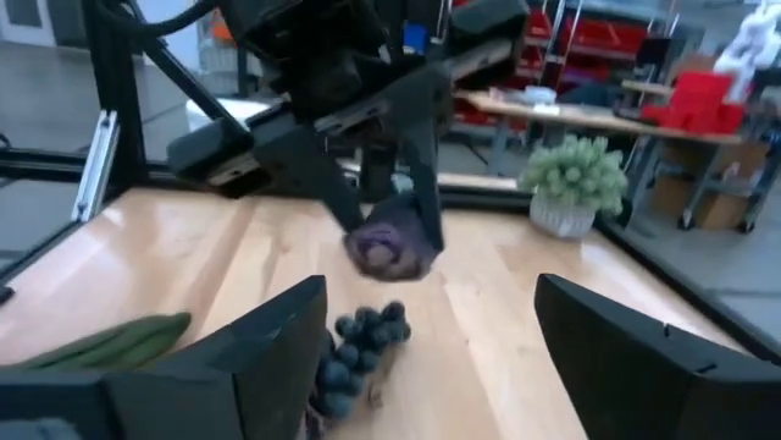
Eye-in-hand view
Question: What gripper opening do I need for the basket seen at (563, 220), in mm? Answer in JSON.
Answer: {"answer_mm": 46}

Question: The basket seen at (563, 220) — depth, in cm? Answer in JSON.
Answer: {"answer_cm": 56.3}

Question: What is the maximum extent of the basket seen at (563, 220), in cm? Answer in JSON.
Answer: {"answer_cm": 8.7}

